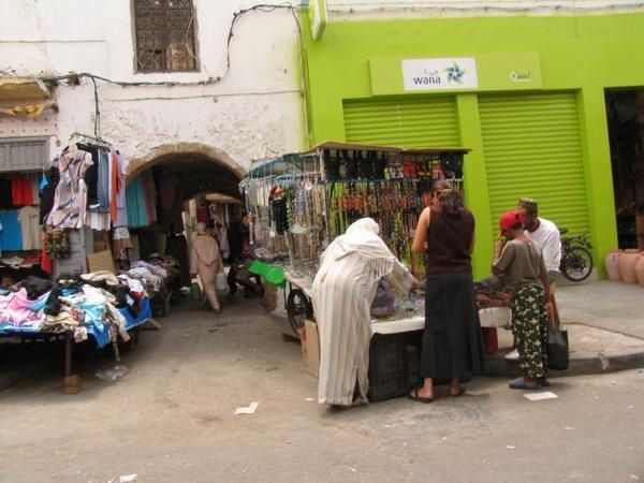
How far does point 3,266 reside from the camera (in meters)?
9.34

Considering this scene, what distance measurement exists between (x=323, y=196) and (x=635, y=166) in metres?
9.61

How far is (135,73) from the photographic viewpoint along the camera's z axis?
956 centimetres

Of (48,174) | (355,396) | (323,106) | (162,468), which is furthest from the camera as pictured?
(323,106)

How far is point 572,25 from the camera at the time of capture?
10.4 meters

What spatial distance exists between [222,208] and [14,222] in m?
18.7

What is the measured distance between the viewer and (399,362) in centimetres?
520

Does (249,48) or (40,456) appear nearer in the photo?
(40,456)

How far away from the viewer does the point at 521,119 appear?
1041 cm

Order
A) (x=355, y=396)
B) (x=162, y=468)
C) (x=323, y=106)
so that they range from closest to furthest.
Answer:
1. (x=162, y=468)
2. (x=355, y=396)
3. (x=323, y=106)

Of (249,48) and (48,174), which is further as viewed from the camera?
(249,48)

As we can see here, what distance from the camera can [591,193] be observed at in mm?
10422

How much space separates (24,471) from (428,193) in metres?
4.81

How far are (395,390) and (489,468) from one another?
1651mm

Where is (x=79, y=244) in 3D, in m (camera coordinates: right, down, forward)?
(-3.56, 0.04, 8.66)

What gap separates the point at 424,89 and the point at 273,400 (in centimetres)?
644

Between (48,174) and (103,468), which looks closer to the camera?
(103,468)

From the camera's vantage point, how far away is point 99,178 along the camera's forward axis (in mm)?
8312

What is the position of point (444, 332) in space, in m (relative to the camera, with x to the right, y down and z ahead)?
(1.03, 0.76, 4.92)

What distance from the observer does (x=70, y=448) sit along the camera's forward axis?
4480 millimetres

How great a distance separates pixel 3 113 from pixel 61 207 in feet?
7.62

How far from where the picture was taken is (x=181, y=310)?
11266 mm

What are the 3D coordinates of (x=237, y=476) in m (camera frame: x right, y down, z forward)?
(-0.53, 1.48, 3.71)
